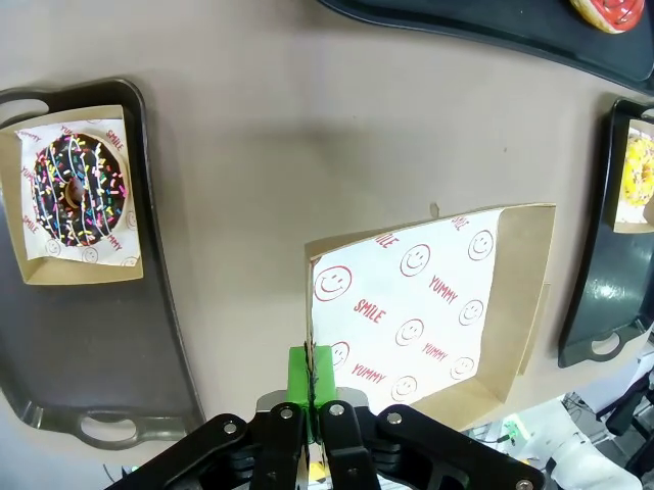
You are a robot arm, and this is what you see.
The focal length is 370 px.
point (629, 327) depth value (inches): 19.9
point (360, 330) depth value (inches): 6.8
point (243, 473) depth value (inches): 3.6
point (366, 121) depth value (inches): 12.2
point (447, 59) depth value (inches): 11.8
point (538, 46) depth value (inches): 11.6
